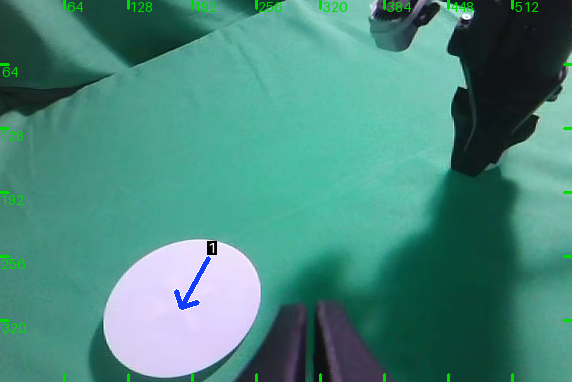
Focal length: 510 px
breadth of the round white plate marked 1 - 12 centimetres
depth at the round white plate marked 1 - 38 centimetres
